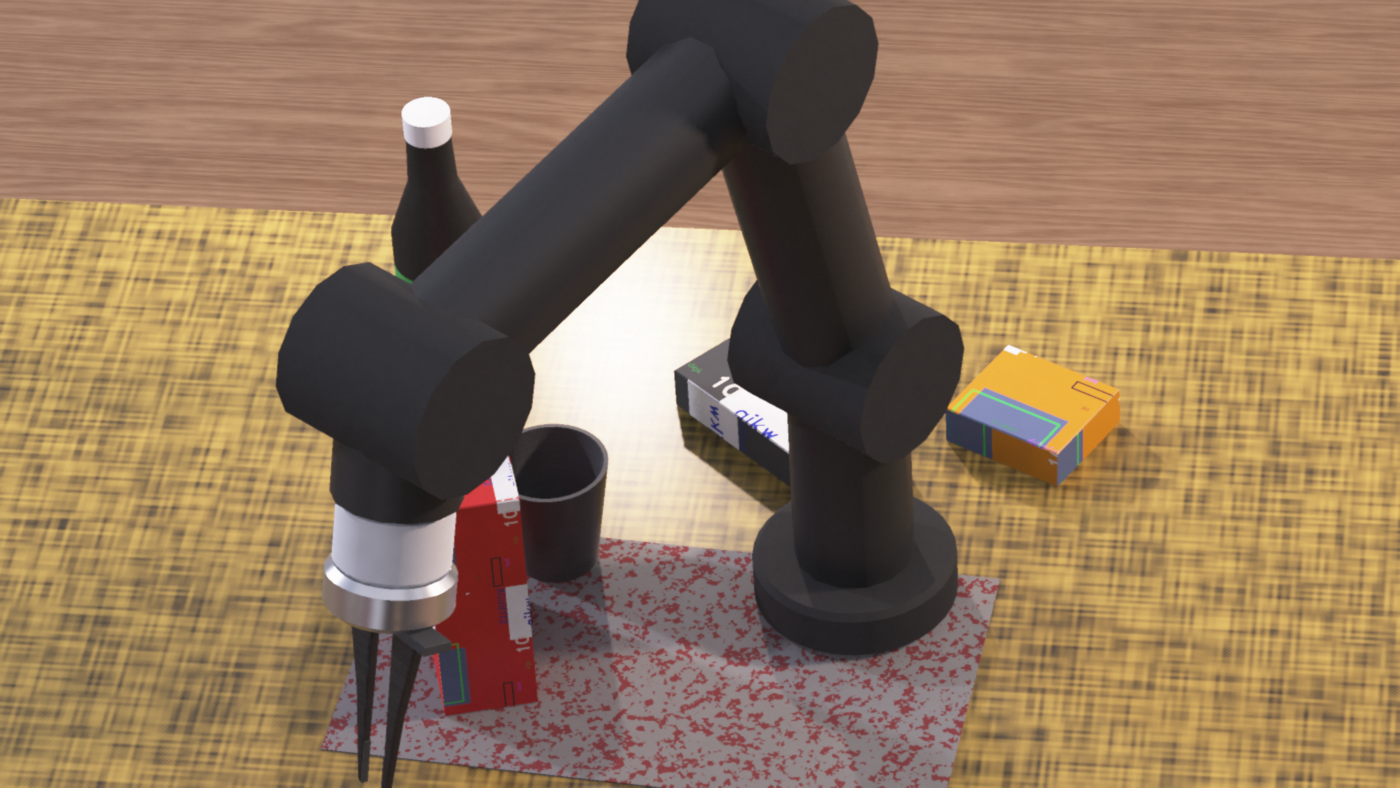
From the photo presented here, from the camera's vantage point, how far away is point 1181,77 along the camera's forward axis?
5.059m

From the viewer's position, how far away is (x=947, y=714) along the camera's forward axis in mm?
3503

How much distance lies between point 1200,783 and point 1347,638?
0.157 meters

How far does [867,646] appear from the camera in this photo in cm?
353.8

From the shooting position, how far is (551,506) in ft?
11.668

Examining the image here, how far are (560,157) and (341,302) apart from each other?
0.496 ft

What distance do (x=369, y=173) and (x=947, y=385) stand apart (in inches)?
63.56

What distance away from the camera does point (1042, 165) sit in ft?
16.321

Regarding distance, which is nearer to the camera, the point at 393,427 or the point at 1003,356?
the point at 393,427

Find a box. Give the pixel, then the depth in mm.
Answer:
(1032,415), 3669 mm

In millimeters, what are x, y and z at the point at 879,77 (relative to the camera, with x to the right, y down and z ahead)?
(158, -279, 5081)

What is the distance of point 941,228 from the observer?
491.6cm

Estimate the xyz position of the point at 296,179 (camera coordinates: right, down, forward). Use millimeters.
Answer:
(-351, -187, 5012)

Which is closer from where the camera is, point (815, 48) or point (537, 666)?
point (815, 48)

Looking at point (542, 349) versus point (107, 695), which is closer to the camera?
point (107, 695)

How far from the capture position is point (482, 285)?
123.91 inches

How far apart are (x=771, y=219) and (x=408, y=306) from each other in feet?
0.904

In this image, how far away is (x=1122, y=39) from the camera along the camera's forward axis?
5106mm
